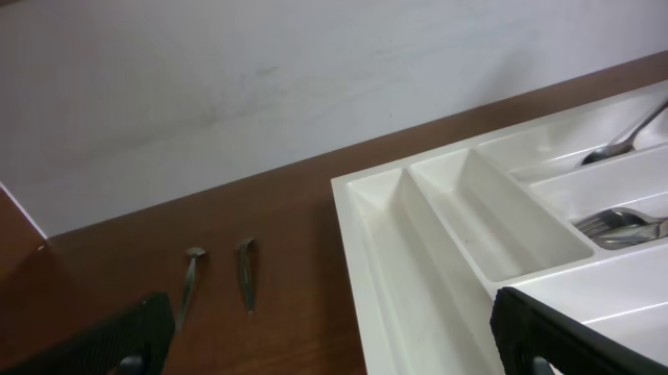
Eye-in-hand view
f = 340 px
how far r the fingers from the spoon at (195, 251)
(in centimetres) 40.6 centimetres
Suppose you drive the end effector forward by 10 centimetres. Would you still come up short of the fork at (616, 218)? Reply YES or NO. YES
For the next grasp on the fork at (616, 218), shift left or shift right? right
